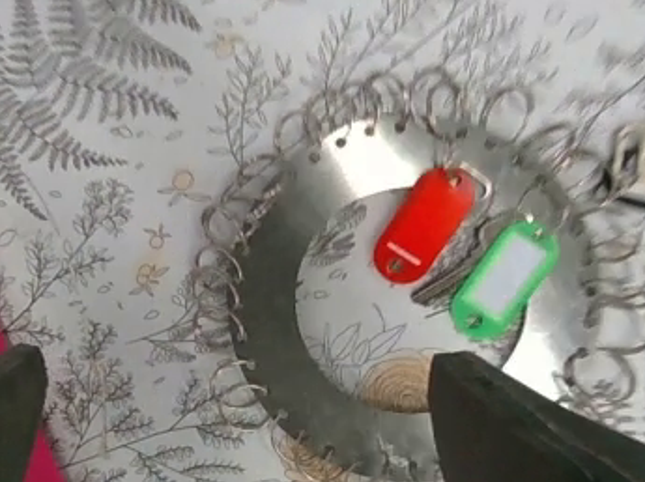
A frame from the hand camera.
The red-headed key sits twenty-seven centimetres from the camera.
The actual length of the red-headed key is close to five centimetres.
The z-distance from the camera to the curved metal plate is twenty-nine centimetres.
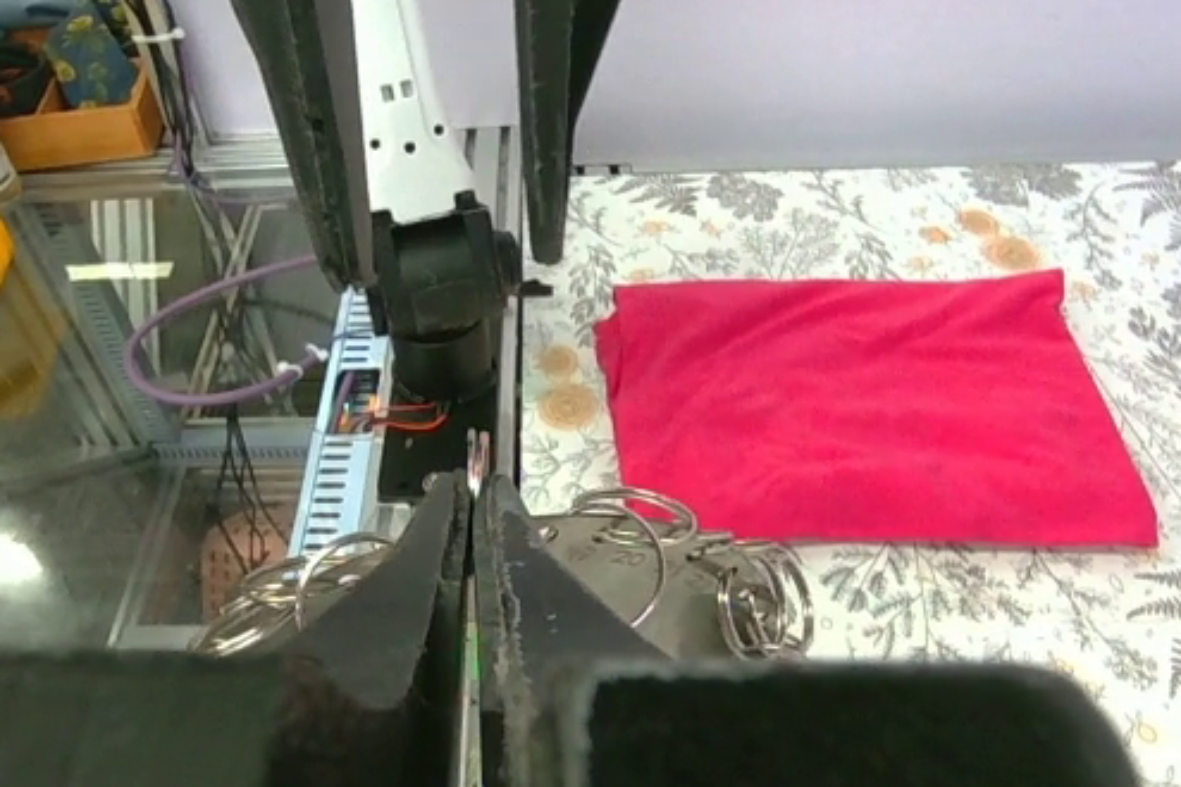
The magenta cloth sits fifty-seven centimetres from the camera.
The actual length of the magenta cloth is close to twenty-nine centimetres.
